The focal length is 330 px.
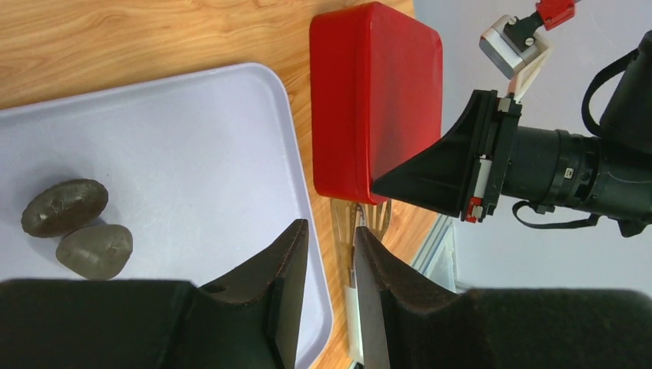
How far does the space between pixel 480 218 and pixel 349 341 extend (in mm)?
280

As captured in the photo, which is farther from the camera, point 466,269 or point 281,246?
point 466,269

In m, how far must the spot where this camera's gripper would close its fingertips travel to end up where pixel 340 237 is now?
0.254

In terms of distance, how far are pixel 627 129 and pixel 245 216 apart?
0.274 meters

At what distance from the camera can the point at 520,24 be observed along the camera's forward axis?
23.9 cm

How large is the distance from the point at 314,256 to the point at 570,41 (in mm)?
471

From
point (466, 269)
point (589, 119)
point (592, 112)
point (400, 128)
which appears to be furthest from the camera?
point (466, 269)

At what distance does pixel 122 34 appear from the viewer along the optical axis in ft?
0.623

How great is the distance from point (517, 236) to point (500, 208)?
0.074 m

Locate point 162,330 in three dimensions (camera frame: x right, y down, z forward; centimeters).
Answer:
(-1.6, 1.4, 3.1)

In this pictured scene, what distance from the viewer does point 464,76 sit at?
1.900 ft

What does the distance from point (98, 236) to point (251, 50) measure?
17.4cm

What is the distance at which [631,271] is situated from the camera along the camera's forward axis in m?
0.601

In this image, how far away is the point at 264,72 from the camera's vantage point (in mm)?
263

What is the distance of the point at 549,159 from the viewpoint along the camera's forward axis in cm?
23.6

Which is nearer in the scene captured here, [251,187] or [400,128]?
[251,187]

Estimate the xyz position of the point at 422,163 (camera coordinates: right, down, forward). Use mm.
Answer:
(77, -21, 281)

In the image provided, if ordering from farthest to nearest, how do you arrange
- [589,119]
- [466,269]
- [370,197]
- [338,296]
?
[466,269] → [338,296] → [370,197] → [589,119]

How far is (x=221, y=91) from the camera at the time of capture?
0.243 m

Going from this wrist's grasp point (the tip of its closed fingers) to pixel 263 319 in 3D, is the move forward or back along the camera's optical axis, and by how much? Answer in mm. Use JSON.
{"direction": "back", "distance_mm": 91}

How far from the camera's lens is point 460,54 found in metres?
0.563

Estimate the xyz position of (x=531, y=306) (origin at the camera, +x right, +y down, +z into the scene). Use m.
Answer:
(0.020, 0.012, 0.033)

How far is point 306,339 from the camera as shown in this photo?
0.362m

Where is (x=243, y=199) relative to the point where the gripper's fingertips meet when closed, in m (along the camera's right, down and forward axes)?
(-0.072, -0.009, 0.123)

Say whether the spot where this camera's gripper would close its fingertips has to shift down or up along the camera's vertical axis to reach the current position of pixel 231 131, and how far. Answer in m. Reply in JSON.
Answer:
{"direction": "up", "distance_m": 0.062}

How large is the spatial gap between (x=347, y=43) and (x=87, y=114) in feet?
0.675

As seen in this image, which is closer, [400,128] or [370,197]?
[370,197]
